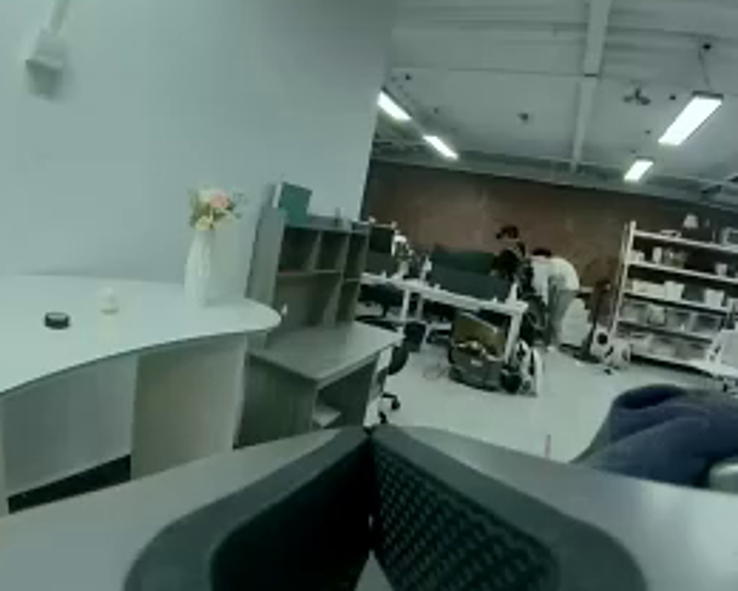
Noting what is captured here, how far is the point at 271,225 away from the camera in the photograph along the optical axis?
177.4 cm

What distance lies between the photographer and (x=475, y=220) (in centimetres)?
557.8

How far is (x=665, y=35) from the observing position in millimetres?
2255

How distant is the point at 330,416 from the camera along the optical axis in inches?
92.07

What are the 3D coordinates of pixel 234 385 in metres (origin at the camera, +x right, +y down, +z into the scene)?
(-0.362, 0.247, 1.140)

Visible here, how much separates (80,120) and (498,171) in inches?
203.51

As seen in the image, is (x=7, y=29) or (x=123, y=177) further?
(x=123, y=177)

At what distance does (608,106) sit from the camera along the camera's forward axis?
12.212ft

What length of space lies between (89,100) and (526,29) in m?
2.92

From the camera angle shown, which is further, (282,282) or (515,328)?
(515,328)

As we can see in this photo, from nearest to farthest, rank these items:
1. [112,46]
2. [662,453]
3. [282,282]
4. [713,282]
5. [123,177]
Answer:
[662,453] < [112,46] < [123,177] < [282,282] < [713,282]

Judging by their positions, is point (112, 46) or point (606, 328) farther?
point (606, 328)

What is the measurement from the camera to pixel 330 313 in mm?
2445

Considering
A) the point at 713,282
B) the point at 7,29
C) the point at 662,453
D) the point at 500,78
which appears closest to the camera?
the point at 662,453

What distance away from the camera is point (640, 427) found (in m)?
0.19

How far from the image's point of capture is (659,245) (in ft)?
17.66

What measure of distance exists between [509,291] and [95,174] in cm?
390.8

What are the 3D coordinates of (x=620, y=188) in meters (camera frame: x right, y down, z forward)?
(3.424, -1.364, 5.214)

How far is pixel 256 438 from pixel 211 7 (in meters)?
1.78

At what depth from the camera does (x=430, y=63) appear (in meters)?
3.63

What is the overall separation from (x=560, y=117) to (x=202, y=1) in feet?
14.07

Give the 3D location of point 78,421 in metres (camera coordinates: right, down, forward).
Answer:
(-0.919, 0.429, 1.218)

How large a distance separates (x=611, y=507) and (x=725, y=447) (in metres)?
0.16
